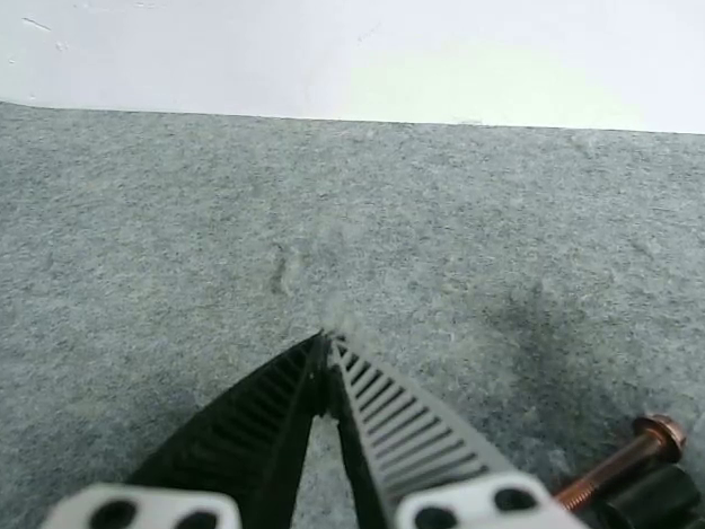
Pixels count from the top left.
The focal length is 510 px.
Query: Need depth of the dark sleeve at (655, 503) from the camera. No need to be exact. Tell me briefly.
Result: I'd say 0.18 meters.
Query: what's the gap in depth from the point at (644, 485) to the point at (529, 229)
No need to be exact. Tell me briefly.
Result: 0.14 meters behind.
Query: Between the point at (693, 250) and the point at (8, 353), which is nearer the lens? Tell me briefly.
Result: The point at (8, 353).
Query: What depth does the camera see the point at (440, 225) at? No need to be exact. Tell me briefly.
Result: It's about 0.33 meters away.
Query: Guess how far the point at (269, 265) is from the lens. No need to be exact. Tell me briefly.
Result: The camera is 0.30 meters from the point at (269, 265).
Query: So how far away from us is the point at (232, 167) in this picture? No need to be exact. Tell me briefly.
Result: Roughly 0.38 meters from the viewpoint.
